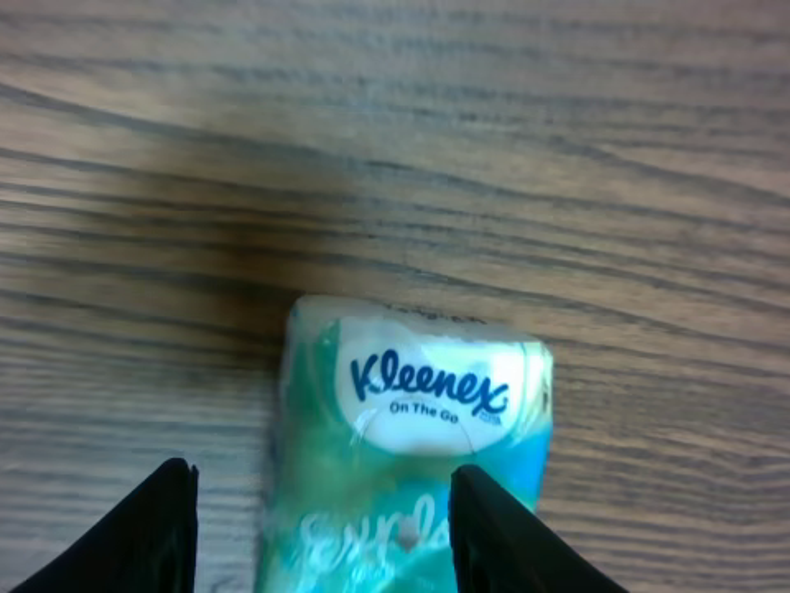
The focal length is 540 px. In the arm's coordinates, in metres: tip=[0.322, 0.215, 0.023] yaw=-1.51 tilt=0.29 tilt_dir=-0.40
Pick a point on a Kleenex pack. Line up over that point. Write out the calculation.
Kleenex pack: pixel (417, 396)
Spot straight below the gripper: (331, 470)
Offset right in the picture ≈ 0.017 m
Offset up in the picture ≈ 0.014 m
Picture right, in the arm's axes = (cos(yaw), sin(yaw)) = (cos(-1.51), sin(-1.51)) = (0.061, -0.998)
Picture up, in the arm's axes = (-sin(yaw), cos(yaw)) = (0.998, 0.061)
Move = offset right × picture right + offset up × picture up = 0.017 × (0.061, -0.998) + 0.014 × (0.998, 0.061) = (0.015, -0.016) m
New position = tip + move = (0.322, 0.215) + (0.015, -0.016) = (0.337, 0.199) m
Distance to move = √(0.015² + (-0.016)²) = 0.022 m
Already lined up (within 0.02 m)? 0.022 ≥ 0.02, so no
